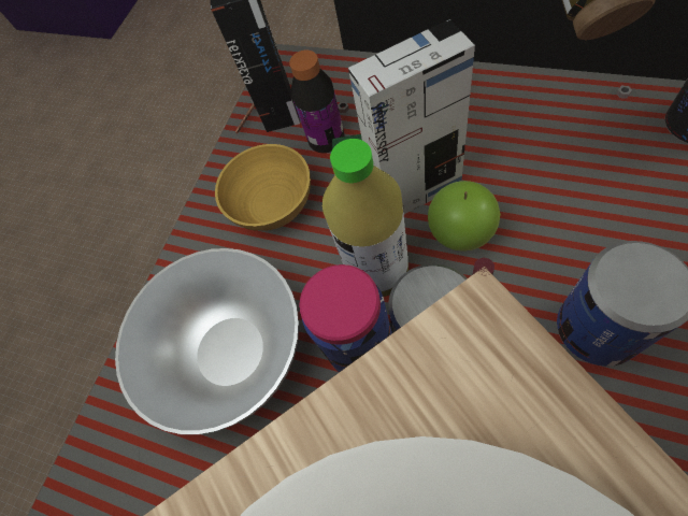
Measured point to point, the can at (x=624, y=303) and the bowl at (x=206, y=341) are 0.39 m apart.
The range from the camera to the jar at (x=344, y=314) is 0.36 m.
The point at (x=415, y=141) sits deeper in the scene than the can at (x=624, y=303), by 0.09 m.
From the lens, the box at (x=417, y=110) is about 0.40 m away.
